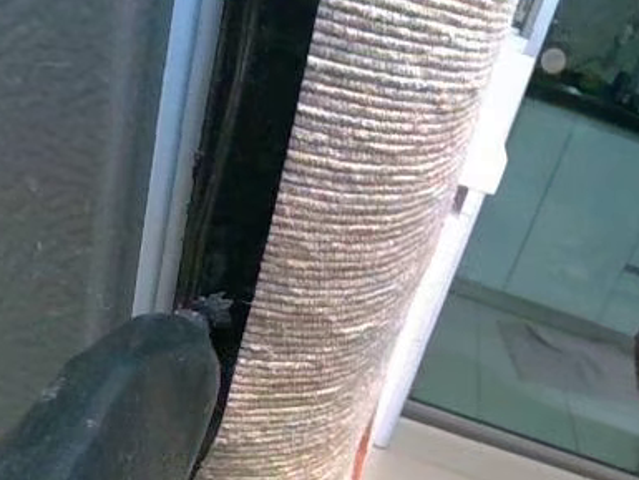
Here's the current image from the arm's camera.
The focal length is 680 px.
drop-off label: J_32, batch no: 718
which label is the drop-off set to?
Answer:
The drop-off label is J_32.
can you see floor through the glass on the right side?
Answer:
Yes, a tiled floor is visible through the glass on the right.
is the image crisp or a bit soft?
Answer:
a bit soft
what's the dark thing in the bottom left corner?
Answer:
a dark, smooth, rounded object
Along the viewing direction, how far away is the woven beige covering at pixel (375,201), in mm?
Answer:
97
